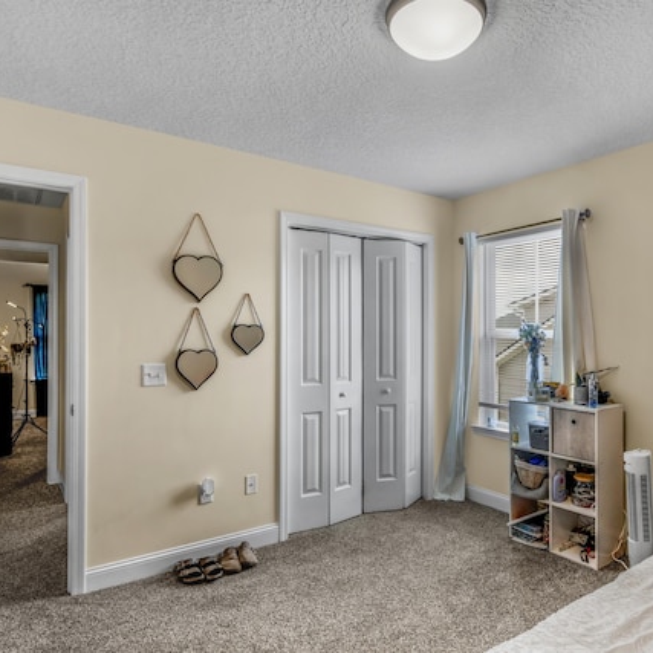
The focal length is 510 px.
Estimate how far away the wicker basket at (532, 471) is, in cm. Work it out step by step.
Opposite edges: (514, 473), (548, 473)
Actual size ≈ 21.3 cm
Size in pixels = 548 - 514 = 34 px
Distance from the camera = focal length * actual size / size in pixels = 510 * 21.3 / 34 = 319.5 cm
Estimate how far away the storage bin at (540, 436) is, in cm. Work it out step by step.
Opposite edges: (538, 422), (538, 449)
Actual size ≈ 17.6 cm
Size in pixels = 449 - 422 = 27 px
Distance from the camera = focal length * actual size / size in pixels = 510 * 17.6 / 27 = 332.4 cm
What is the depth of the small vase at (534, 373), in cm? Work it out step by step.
Opposite edges: (535, 352), (535, 399)
Actual size ≈ 32.3 cm
Size in pixels = 399 - 352 = 47 px
Distance from the camera = focal length * actual size / size in pixels = 510 * 32.3 / 47 = 350.5 cm
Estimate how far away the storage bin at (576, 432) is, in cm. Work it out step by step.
Opposite edges: (573, 410), (574, 458)
Actual size ≈ 29.3 cm
Size in pixels = sqrt((574 - 573)^2 + (458 - 410)^2) = 48 px
Distance from the camera = focal length * actual size / size in pixels = 510 * 29.3 / 48 = 311.3 cm
